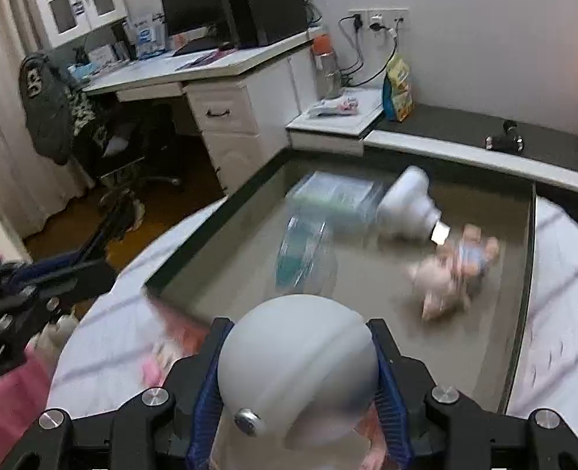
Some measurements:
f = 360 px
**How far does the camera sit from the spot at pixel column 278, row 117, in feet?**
4.1 feet.

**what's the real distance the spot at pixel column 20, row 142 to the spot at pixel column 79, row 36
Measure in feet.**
2.6 feet.

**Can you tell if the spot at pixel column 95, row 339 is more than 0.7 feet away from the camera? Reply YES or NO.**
YES.

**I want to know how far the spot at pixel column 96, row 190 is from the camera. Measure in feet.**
7.6 feet.

